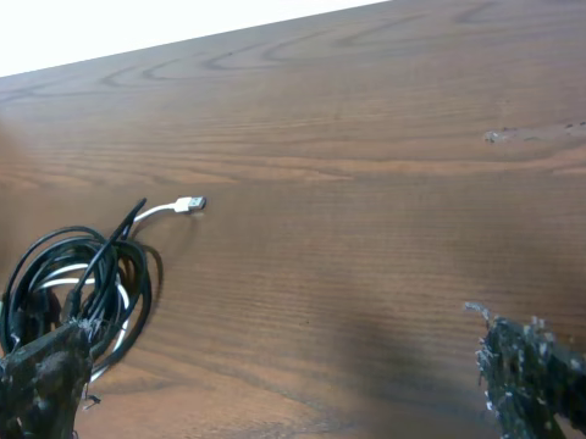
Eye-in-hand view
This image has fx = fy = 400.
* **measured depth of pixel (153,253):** 32.4 centimeters.
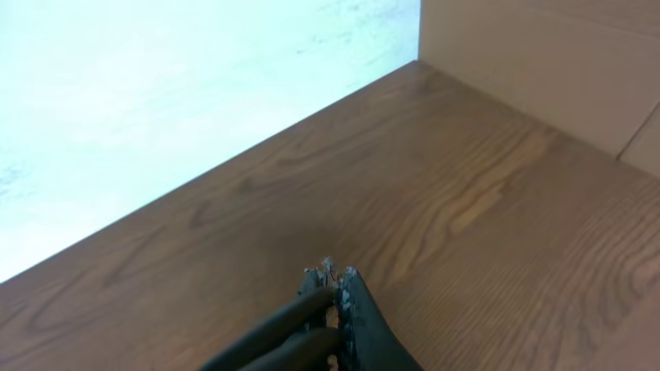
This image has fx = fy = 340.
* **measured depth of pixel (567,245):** 41.5 centimeters.
